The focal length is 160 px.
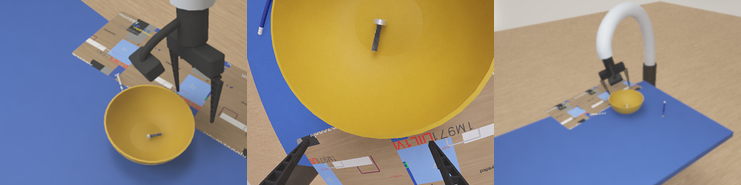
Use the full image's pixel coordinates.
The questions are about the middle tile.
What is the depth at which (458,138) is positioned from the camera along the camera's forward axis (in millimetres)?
154

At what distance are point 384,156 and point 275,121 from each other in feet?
0.672

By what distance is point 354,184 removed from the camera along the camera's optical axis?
23.9cm

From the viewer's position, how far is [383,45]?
0.491ft

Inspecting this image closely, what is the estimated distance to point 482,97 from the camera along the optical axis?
133mm

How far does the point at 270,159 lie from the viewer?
1749mm

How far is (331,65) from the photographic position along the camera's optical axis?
0.153 m

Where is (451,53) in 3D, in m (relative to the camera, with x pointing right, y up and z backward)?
(0.061, 0.031, -0.112)

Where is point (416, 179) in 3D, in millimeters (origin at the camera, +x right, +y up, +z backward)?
(61, -116, -191)

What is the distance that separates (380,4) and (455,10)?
68 mm

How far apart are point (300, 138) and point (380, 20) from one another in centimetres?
21.8

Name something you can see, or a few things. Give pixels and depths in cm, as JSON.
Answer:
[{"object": "bowl", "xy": [414, 48], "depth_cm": 14.0}, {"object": "bolt", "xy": [377, 33], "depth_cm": 14.0}]

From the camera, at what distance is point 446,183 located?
0.085 meters

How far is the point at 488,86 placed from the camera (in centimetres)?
12.8
